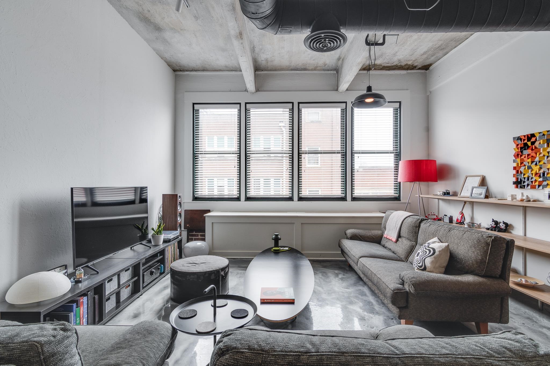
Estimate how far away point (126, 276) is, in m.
2.555
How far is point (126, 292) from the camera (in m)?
2.555
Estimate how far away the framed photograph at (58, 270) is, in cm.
209.0
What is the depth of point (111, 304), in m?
2.324
